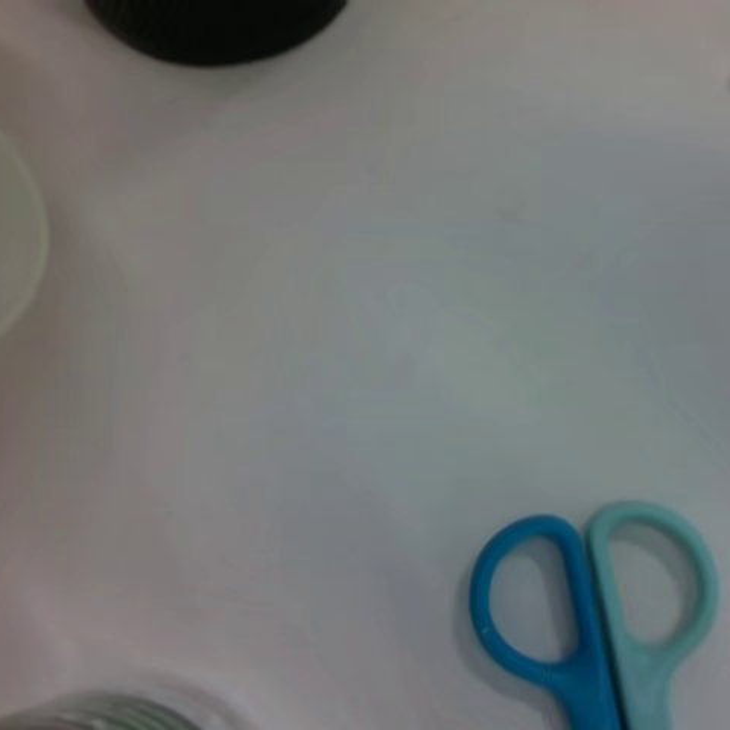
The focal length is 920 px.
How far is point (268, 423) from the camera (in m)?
0.216
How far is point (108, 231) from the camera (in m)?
0.227
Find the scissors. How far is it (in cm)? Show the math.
Pixel: (612, 685)
Endpoints: (472, 615), (714, 615)
Apparent size = 714 - 472 = 242 px
True size ~ 5.3 cm
Depth = focal length * true size / apparent size = 920 * 5.3 / 242 = 20.1 cm
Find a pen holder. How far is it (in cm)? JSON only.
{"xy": [181, 31], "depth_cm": 22.5}
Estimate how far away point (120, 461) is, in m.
0.214
